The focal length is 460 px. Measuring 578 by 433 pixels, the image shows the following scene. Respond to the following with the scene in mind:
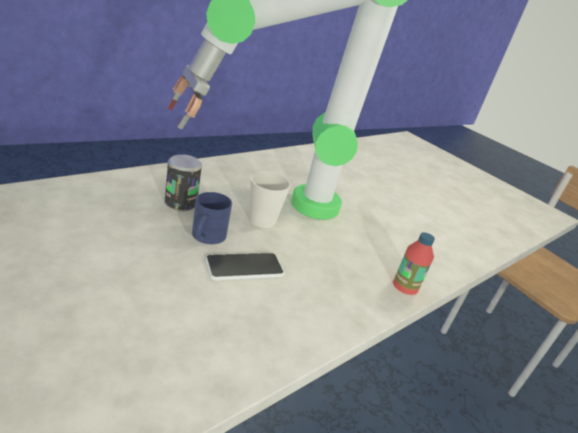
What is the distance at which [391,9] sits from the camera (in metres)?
0.921

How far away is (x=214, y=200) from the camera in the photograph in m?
0.987

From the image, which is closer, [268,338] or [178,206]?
[268,338]

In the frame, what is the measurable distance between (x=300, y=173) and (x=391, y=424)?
3.337 feet

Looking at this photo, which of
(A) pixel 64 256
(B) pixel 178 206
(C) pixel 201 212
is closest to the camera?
(A) pixel 64 256

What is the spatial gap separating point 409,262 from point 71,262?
0.642m

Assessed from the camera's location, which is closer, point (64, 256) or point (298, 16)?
point (64, 256)

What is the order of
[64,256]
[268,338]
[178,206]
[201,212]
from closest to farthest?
1. [268,338]
2. [64,256]
3. [201,212]
4. [178,206]

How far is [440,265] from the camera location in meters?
1.080

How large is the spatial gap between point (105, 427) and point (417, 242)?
634 mm

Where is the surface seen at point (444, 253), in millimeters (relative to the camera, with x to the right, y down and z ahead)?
(383, 92, 1132)

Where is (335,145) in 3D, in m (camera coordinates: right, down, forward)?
(0.106, -0.162, 1.049)

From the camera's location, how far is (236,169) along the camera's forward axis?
4.206 feet

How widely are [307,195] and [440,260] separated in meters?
0.357

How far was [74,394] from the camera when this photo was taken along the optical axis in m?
0.615

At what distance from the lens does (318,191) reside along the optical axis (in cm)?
112.9

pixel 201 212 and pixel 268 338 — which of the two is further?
pixel 201 212

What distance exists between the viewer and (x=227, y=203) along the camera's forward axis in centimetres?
97.8

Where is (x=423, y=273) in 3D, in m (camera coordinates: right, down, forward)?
(0.274, 0.117, 0.933)

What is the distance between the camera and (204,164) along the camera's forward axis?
126.6 centimetres

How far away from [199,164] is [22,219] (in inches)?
14.28

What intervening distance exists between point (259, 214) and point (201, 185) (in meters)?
0.212

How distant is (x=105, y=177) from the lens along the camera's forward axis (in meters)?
1.100
